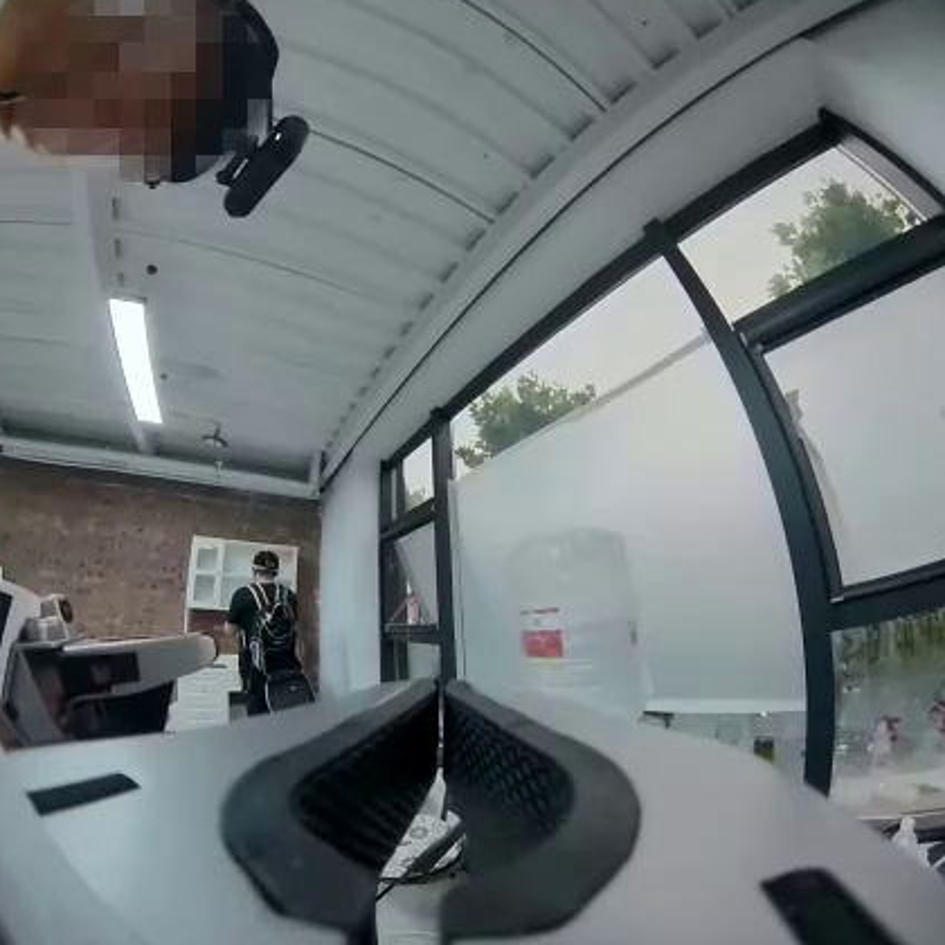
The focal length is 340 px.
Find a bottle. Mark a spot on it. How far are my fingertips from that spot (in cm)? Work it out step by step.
Where the fingertips would meet: pixel (430, 678), depth ≈ 10.7 cm
Bottle: pixel (581, 619), depth ≈ 59.7 cm
Forward = object depth - fingertip depth = 59.7 - 10.7 = 49.0 cm
Right of the fingertips ≈ 25.1 cm
Down from the fingertips ≈ 13.5 cm
Distance = √(forward² + right² + down²) = √(49.0² + 25.1² + 13.5²) = 56.7 cm
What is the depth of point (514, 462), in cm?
167.3
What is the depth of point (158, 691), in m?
0.187
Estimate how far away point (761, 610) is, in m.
0.725
